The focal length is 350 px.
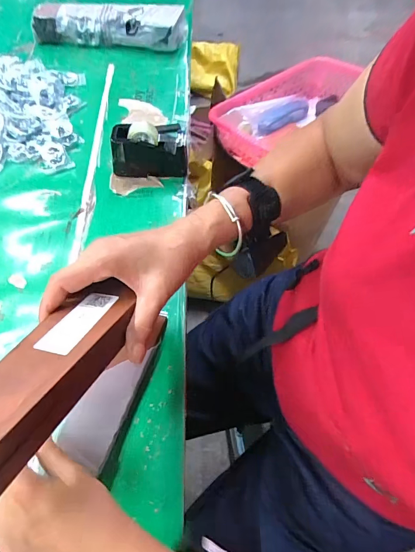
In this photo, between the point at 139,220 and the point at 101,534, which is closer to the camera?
the point at 101,534

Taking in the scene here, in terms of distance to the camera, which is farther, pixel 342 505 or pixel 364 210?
pixel 342 505

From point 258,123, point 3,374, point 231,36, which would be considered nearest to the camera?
point 3,374

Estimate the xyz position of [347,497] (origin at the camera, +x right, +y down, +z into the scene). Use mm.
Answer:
(160, 260, 412)

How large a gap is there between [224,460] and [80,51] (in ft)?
3.352

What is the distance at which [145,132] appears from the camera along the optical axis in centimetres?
50.5

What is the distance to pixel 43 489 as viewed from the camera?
0.831 feet

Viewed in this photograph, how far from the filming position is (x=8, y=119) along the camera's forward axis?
1.824ft

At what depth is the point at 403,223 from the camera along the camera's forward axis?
0.225 metres

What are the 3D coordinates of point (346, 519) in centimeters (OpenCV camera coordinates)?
(15.7, 28.2, 40.7)

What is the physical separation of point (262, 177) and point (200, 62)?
1.418 metres

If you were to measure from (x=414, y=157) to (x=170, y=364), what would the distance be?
0.297 metres

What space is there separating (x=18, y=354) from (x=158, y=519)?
0.219 meters

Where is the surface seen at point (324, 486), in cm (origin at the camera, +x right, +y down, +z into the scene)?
(13.7, 25.3, 41.9)

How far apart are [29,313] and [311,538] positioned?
434mm

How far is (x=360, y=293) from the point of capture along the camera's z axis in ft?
0.811

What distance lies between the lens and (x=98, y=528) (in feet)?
0.801

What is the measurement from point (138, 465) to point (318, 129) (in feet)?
1.305

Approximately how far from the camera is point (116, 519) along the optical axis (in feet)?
0.837

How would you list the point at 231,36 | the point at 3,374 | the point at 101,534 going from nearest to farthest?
1. the point at 3,374
2. the point at 101,534
3. the point at 231,36

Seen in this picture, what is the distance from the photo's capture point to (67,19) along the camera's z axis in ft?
2.251

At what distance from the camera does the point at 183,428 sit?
0.370m

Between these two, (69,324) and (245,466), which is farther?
(245,466)
